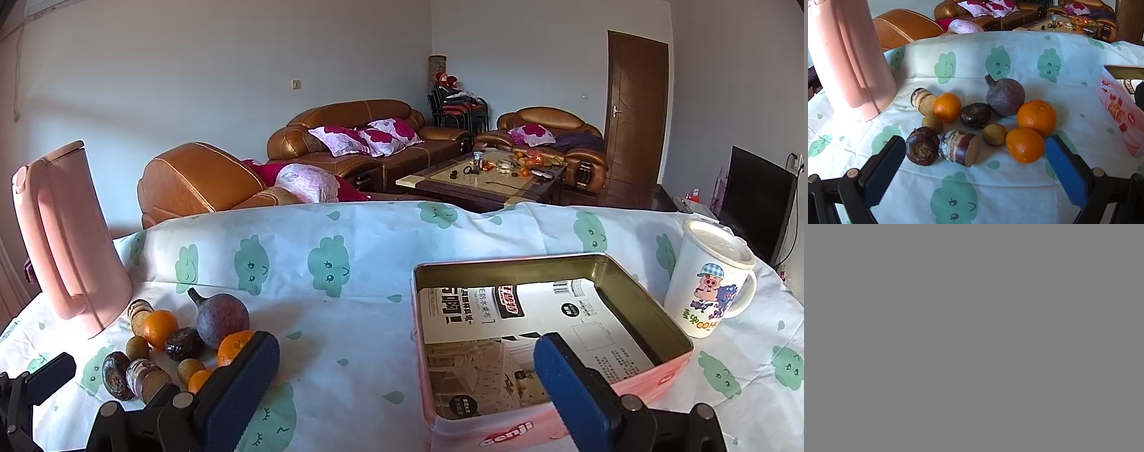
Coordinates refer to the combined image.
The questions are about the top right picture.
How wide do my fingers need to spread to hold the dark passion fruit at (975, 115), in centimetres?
3.6 centimetres.

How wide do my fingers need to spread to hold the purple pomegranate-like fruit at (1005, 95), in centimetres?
4.7 centimetres.

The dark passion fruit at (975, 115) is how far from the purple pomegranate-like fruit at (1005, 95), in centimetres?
4.2 centimetres.

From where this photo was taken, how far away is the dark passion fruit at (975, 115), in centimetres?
18.9 centimetres.

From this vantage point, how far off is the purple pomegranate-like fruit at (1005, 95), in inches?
7.6 inches.

